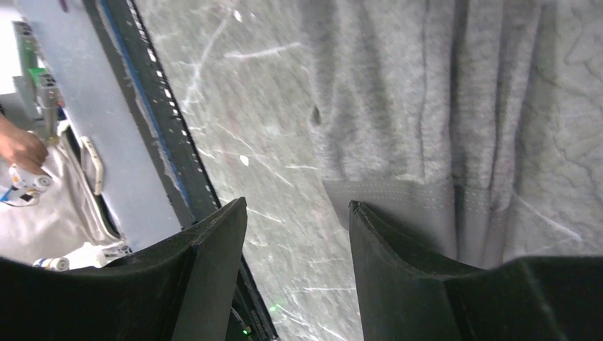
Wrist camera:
Operator: how far away is the surface at (25, 123) from the camera in this shot
(Unit: inches)
Robot: Somewhere near 34.4 inches.
Operator: How far back from the lens is the surface at (119, 53)? (Unit: inches)
Robot: Its depth is about 13.9 inches.
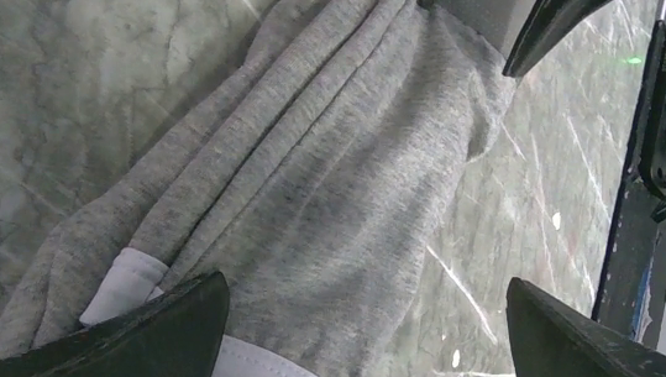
Operator: how far away is the surface at (176, 211) from the camera in this shot
(Unit: inches)
Robot: Somewhere near 5.2 inches.
Operator: How far back from the lens is the surface at (607, 203)? (Unit: inches)
Robot: Its depth is about 13.1 inches.
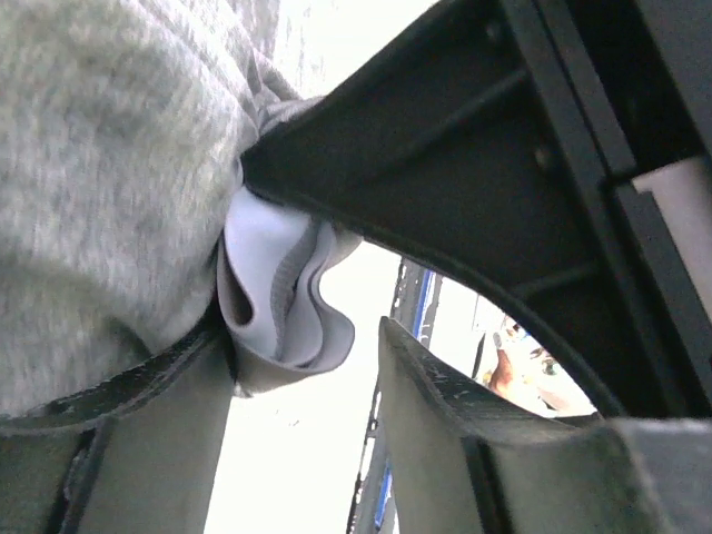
Operator: how far away is the surface at (344, 22) from the camera in this shot
(Unit: inches)
Robot: Somewhere near 7.3 inches.
Operator: How far back from the lens is the surface at (131, 257)? (Unit: inches)
Robot: Its depth is about 3.4 inches.
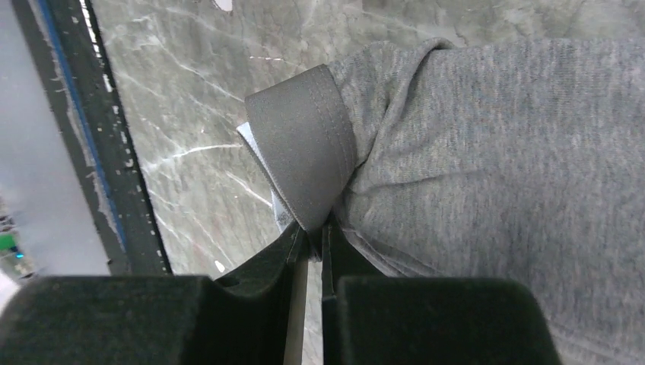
Operator: how far away is the surface at (344, 160) from the camera in this shot
(Unit: inches)
Robot: Somewhere near 4.6 inches.
Operator: How far back from the lens is the surface at (157, 115)? (Unit: inches)
Robot: Its depth is about 8.8 inches.
